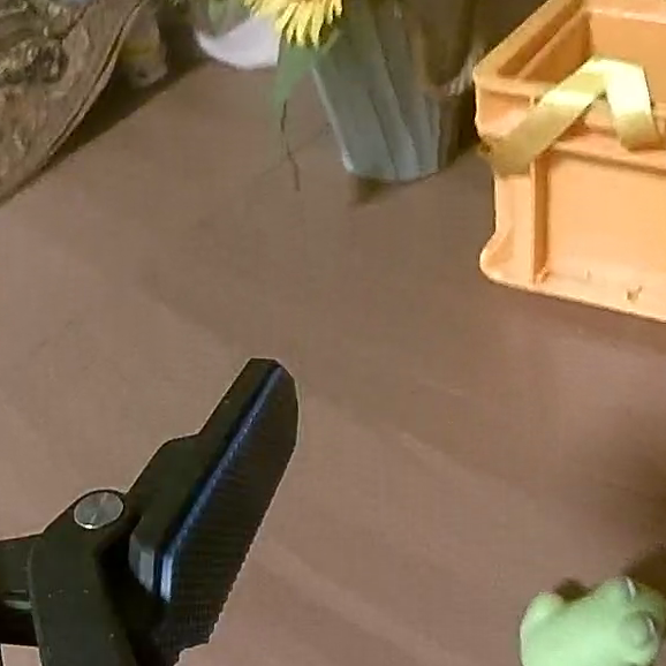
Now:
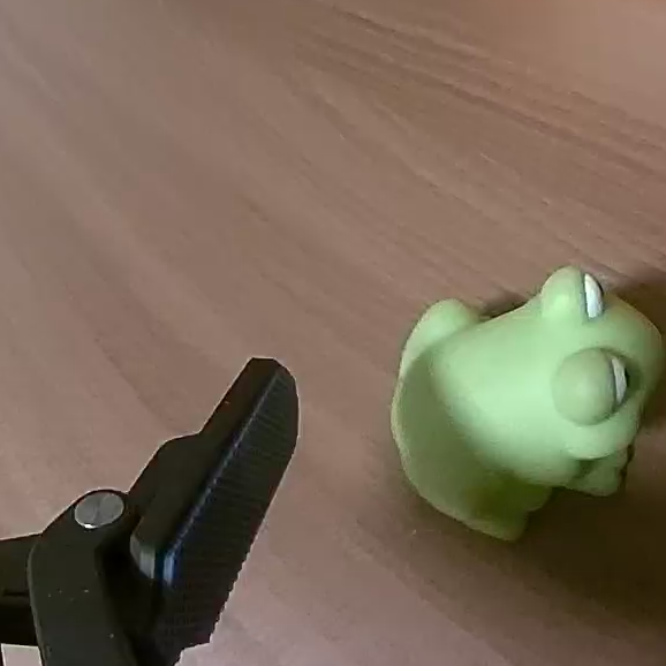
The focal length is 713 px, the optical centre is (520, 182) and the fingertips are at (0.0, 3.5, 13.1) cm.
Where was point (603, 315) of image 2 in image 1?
[637, 594]
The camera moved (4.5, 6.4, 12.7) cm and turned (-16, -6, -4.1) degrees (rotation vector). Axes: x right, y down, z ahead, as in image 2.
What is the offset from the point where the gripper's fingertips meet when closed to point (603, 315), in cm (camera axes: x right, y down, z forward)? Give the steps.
Same point in image 1: (637, 594)
Lens distortion: too large to triangulate
Depth ~ 13.3 cm
Right of the camera = (x - centre x) * depth / focal length = (603 - 520) * 13.3 / 713 = 1.5 cm
Down from the camera = (y - centre y) * depth / focal length = (315 - 182) * 13.3 / 713 = 2.5 cm
From the fingertips = (right, down, depth) - fingertips = (1.5, 2.5, 13.3) - (0.0, 3.5, 13.1) = (1.5, -1.0, 0.2) cm
Is that point where the fingertips would close? yes
